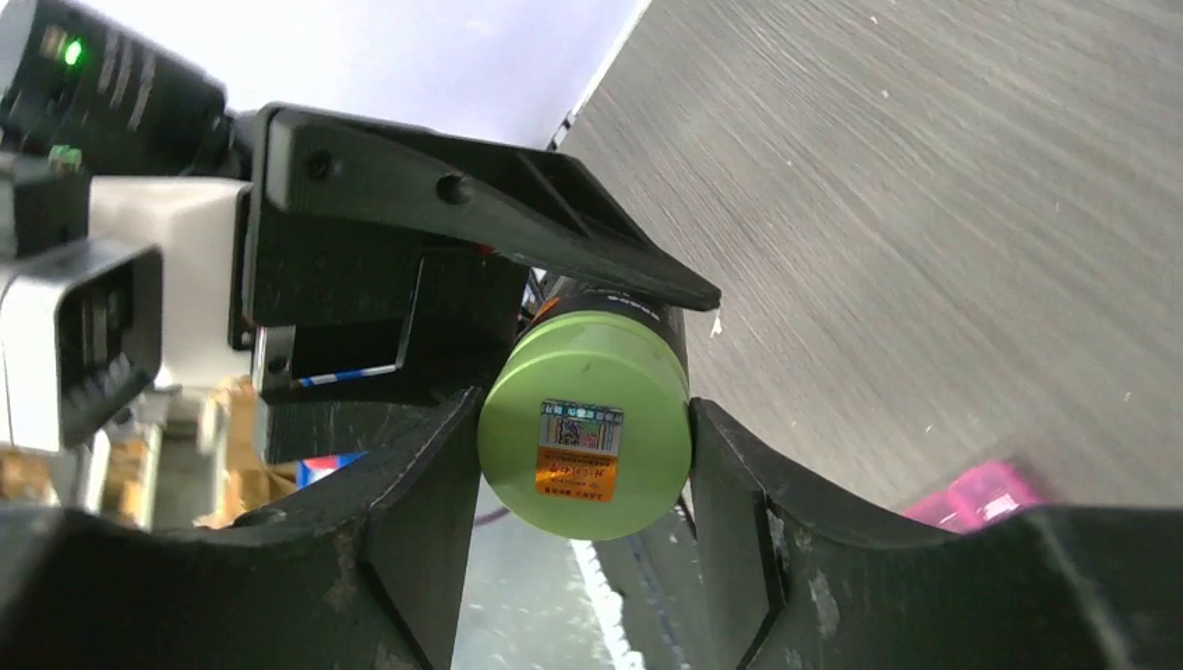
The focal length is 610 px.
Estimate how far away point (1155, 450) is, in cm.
25.6
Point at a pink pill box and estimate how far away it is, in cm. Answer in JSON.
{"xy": [988, 494], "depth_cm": 28.3}
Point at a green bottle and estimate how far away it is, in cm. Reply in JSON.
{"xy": [585, 419], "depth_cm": 13.2}
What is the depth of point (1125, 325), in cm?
27.0
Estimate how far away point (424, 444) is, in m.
0.106
